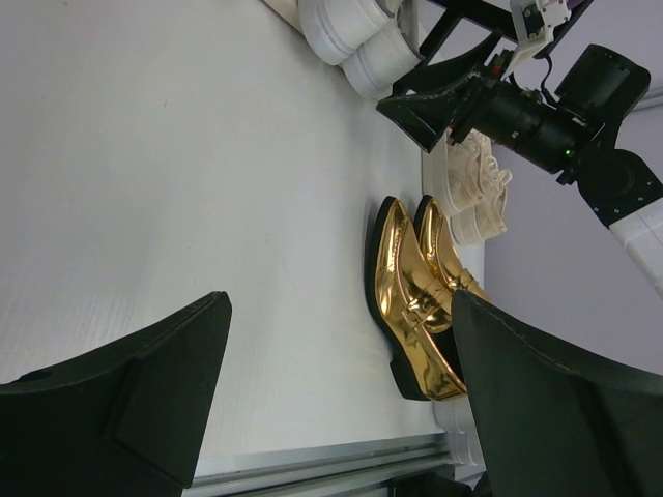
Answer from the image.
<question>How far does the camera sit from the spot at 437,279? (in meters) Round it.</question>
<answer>0.59 m</answer>
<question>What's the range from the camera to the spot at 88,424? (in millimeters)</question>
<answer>68 mm</answer>
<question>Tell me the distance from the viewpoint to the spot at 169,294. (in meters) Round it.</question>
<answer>0.32 m</answer>
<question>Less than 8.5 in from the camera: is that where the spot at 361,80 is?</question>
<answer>no</answer>
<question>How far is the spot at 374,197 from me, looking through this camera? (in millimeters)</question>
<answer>558 mm</answer>
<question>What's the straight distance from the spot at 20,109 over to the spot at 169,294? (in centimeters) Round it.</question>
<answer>15 cm</answer>
